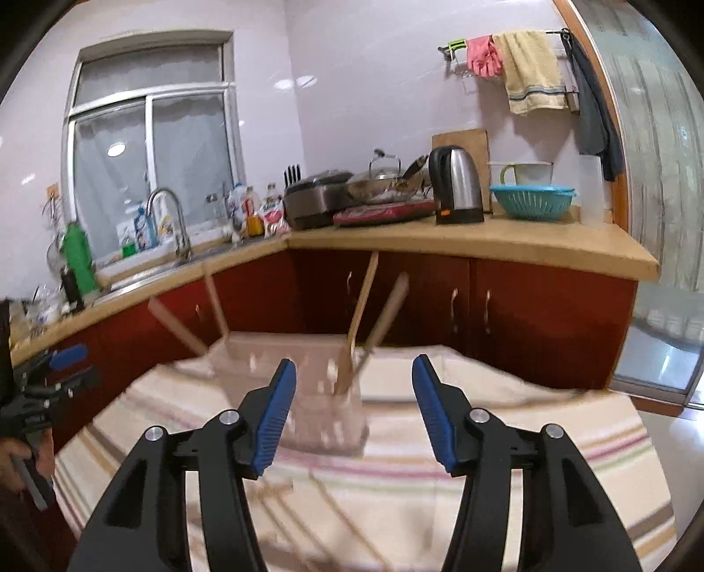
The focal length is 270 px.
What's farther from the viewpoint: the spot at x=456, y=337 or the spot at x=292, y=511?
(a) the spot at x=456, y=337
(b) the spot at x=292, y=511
a

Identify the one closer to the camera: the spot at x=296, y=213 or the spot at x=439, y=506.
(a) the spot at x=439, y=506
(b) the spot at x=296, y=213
a

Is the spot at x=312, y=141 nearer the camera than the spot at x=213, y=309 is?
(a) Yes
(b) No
b

